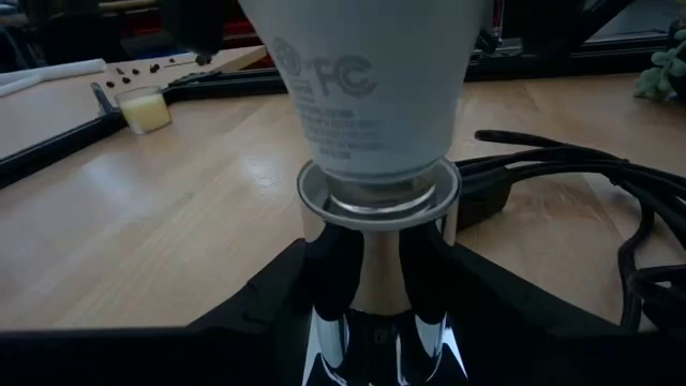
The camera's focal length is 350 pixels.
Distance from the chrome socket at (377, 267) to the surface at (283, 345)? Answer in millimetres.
About 28 mm

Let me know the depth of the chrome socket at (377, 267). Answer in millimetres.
About 83 mm

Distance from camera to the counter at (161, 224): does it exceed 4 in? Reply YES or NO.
YES

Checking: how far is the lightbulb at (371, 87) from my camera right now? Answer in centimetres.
About 5.8 cm

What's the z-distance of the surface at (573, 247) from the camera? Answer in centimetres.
About 16.1 cm

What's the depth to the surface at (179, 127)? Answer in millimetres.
About 411 mm

